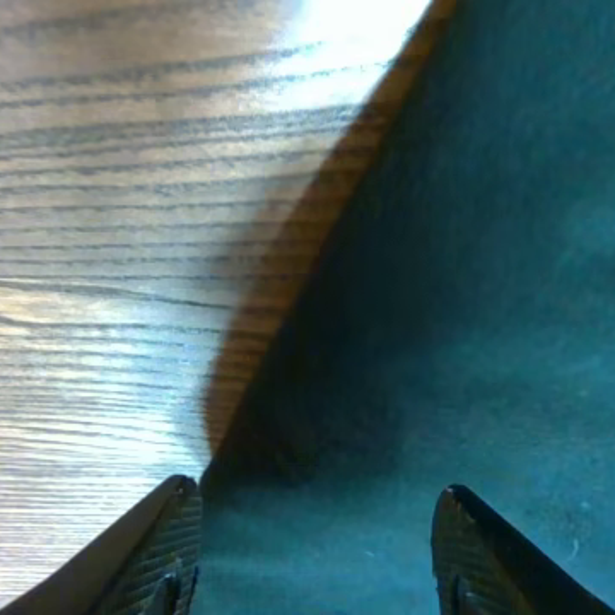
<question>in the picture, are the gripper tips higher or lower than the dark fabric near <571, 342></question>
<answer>Lower.</answer>
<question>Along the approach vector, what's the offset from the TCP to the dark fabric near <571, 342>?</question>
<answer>7.0 cm.</answer>
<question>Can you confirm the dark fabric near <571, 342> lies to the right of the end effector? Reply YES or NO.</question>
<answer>YES</answer>
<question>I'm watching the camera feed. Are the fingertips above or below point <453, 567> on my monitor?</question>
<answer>Above.</answer>
